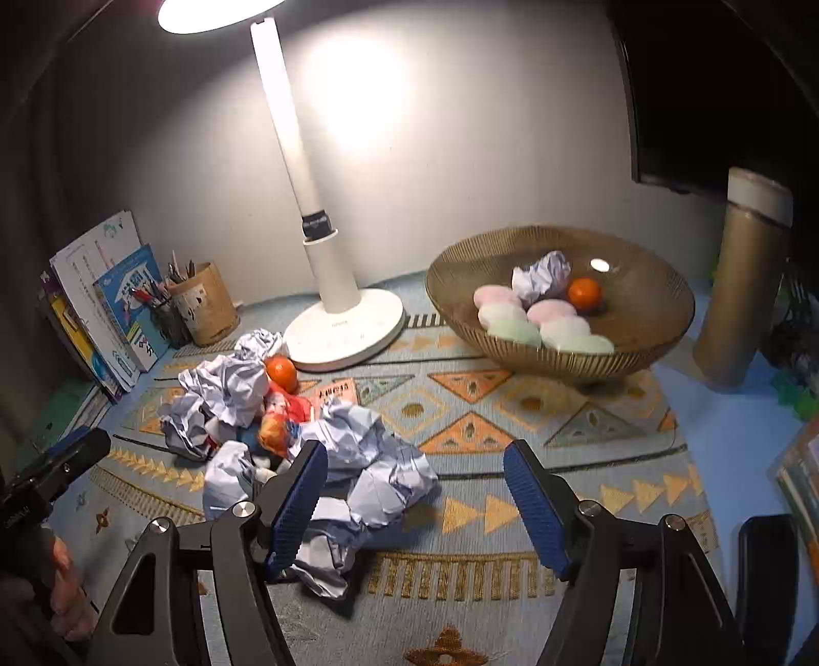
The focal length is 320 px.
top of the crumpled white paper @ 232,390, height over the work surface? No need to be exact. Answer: about 3 inches
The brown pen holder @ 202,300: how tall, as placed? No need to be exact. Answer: about 4 inches
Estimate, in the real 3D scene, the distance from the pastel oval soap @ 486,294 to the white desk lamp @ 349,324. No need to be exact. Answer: about 6 inches
